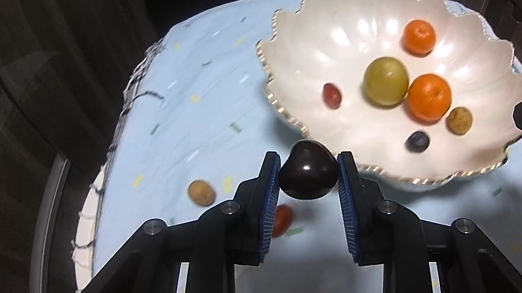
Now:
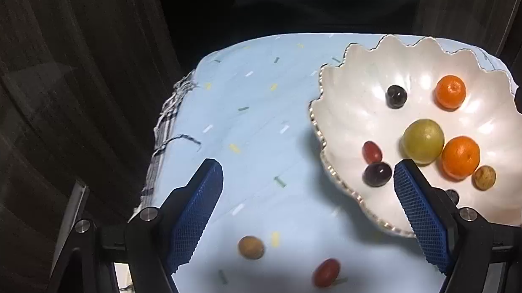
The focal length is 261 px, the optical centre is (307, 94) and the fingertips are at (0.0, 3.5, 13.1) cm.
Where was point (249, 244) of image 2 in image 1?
[197, 187]
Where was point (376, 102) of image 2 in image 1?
[338, 49]
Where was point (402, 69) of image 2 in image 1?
[366, 16]
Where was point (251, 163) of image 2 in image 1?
[209, 112]
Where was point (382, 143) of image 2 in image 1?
[343, 86]
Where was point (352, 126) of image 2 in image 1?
[310, 70]
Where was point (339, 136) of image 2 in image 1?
[296, 81]
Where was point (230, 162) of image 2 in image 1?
[189, 113]
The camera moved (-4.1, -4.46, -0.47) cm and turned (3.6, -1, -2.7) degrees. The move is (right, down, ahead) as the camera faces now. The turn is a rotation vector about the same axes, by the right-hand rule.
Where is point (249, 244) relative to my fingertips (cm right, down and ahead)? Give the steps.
Same point in image 1: (197, 187)
Lens distortion: too large to triangulate
Depth: about 19.1 cm
Right of the camera: about -4.9 cm
Down from the camera: about 12.7 cm
From the fingertips = (right, down, depth) - fingertips = (-4.9, 12.7, 19.1) - (0.0, 3.5, 13.1) = (-4.9, 9.2, 6.0) cm
Between the fingers? no
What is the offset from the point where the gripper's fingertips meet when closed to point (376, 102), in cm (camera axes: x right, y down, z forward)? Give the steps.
Same point in image 1: (338, 49)
Lens distortion: small
Corrected for the turn = (338, 49) rotated by (-3.6, 1, 2.7) degrees = (344, 67)
Shift in y = 67 - 102 = -35 px
Pixels from centre = 67 - 94 = -27 px
Depth = (focal length * move down - pixels from centre * move ahead) / shift = (261 * (-4.46) - (-27) * (-0.47)) / (-35) = (-1164.06 - 12.69) / (-35) = -1176.75 / (-35) = 33.6 cm
Right of the camera: about 9.1 cm
Down from the camera: about 1.0 cm
From the fingertips = (right, down, depth) - fingertips = (9.1, 1.0, 33.6) - (0.0, 3.5, 13.1) = (9.1, -2.5, 20.5) cm
Between the fingers? no
